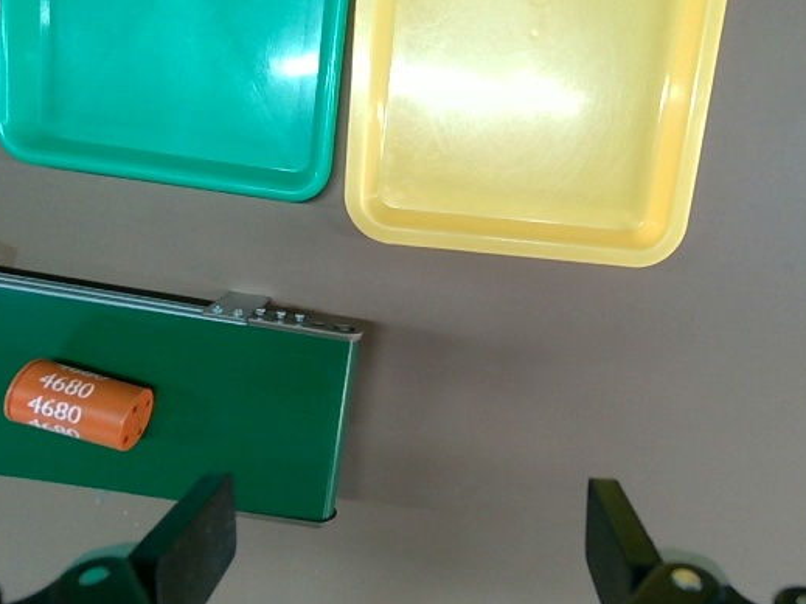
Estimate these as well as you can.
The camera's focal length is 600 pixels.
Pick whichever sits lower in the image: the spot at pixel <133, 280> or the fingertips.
the fingertips

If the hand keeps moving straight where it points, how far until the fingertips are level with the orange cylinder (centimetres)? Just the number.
24.8

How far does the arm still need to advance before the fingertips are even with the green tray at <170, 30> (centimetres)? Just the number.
31.7

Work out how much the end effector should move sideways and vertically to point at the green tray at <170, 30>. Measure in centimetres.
left by 20.3; up by 21.0

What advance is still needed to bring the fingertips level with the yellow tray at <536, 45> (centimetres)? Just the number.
32.0

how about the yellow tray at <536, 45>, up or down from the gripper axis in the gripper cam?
up

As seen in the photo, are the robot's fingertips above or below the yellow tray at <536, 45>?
below

